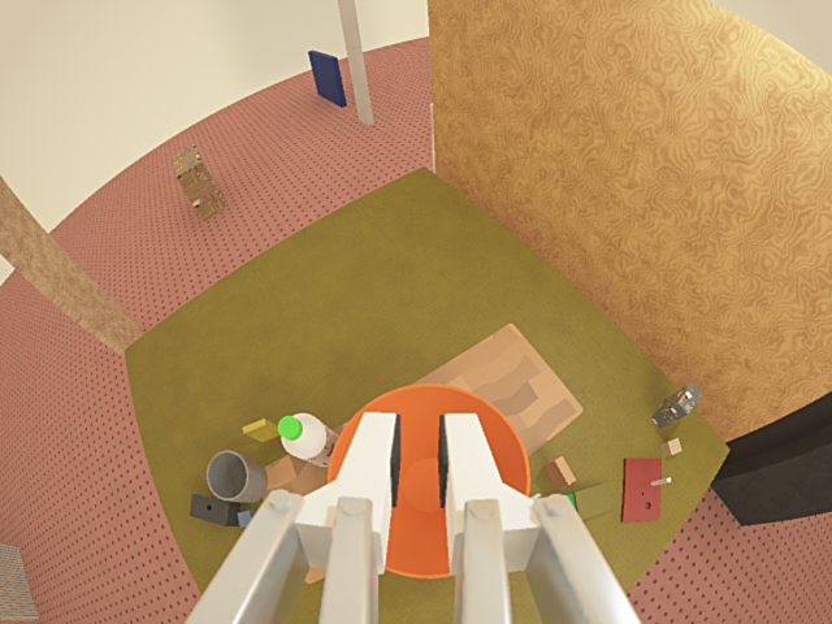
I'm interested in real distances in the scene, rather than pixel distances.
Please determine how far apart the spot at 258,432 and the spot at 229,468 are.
About 4.1 inches.
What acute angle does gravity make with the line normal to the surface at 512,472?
About 63°.
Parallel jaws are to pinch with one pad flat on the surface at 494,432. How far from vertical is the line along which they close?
About 63°.
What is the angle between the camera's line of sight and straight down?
About 32°.
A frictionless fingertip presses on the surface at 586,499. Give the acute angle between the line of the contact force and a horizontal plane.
About 78°.
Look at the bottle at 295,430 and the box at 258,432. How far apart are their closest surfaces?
About 2.0 inches.
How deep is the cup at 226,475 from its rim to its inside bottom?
About 2.5 inches.
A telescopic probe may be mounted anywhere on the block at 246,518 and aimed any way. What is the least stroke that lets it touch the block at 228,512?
About 0.4 inches.
